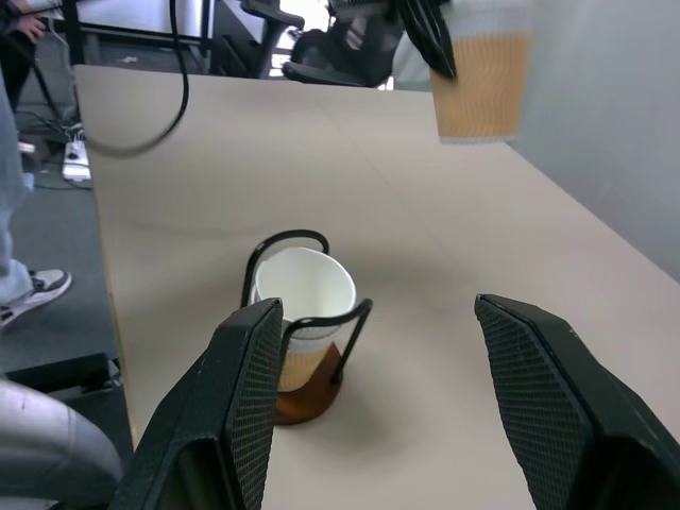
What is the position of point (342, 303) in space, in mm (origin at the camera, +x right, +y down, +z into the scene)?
(6, 33, 295)

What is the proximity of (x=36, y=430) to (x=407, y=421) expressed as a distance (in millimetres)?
359

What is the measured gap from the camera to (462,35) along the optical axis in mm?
270

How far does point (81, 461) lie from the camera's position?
1.501 feet

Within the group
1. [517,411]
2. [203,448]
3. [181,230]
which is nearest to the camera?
[203,448]

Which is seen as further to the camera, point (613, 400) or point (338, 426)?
point (338, 426)

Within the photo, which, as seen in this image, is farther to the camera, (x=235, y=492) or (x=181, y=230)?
(x=181, y=230)

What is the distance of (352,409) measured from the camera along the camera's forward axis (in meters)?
0.350

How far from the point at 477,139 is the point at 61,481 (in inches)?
21.37

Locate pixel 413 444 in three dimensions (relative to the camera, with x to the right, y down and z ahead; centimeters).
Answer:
(6.5, 15.5, 34.4)

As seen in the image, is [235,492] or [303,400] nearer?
[235,492]

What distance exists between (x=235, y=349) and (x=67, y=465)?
1.644 ft

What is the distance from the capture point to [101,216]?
43.1cm

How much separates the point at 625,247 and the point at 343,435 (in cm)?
63.7

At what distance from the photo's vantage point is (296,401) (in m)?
0.332

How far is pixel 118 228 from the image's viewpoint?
424mm

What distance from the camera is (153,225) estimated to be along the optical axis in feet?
1.442

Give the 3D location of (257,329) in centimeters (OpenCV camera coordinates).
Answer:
(-1.5, 1.4, 8.0)

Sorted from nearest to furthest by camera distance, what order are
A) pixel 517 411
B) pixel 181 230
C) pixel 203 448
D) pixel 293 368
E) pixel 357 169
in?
pixel 203 448 → pixel 517 411 → pixel 293 368 → pixel 181 230 → pixel 357 169

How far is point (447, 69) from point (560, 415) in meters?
0.262

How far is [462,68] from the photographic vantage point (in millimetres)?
278

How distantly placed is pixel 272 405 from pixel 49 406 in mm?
462

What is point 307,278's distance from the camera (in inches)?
12.12
